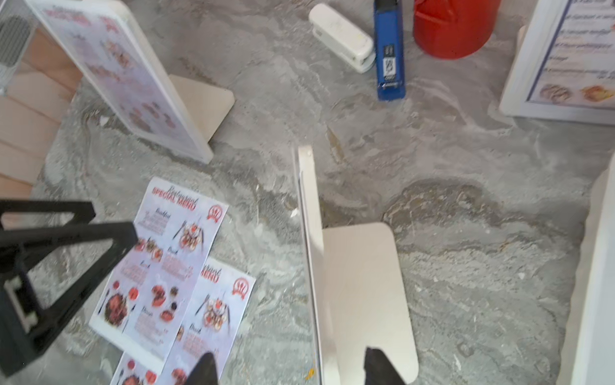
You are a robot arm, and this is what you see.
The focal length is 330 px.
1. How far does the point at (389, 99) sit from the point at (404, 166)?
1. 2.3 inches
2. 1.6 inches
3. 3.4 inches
3
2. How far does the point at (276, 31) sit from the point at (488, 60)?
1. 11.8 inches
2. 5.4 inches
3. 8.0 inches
1
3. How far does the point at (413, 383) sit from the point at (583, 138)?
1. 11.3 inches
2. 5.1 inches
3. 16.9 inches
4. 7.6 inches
1
